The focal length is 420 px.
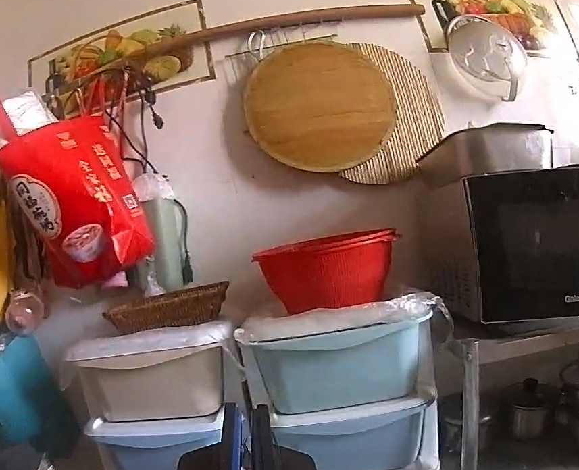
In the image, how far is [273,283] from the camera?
793 millimetres

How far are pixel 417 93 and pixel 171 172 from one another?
26.48 inches

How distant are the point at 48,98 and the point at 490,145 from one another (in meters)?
1.170

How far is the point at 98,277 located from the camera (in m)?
0.894

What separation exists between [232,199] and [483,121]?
71.8 centimetres

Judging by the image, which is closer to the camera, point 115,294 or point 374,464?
point 374,464

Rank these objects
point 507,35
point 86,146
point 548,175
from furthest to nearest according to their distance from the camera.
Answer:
point 507,35 > point 86,146 > point 548,175

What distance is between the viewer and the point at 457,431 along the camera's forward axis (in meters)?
0.836

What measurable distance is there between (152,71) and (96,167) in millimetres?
370

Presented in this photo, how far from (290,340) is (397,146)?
0.592 metres

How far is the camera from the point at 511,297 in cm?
64.0

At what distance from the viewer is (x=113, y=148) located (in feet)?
3.114

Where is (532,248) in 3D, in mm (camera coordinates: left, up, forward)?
(-418, -3, 627)

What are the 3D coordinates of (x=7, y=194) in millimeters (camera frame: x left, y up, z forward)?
(817, 157, 1019)

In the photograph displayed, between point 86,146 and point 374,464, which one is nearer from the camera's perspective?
point 374,464

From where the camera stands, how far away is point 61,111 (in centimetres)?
105.7

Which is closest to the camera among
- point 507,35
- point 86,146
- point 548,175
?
point 548,175

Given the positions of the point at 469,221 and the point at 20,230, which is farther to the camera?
the point at 20,230

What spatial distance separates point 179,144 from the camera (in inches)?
41.41

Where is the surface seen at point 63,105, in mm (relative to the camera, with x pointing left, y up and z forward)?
(644, 416, 1061)

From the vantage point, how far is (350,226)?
102.8cm

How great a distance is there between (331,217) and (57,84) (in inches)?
35.73

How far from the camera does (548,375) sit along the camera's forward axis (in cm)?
96.6
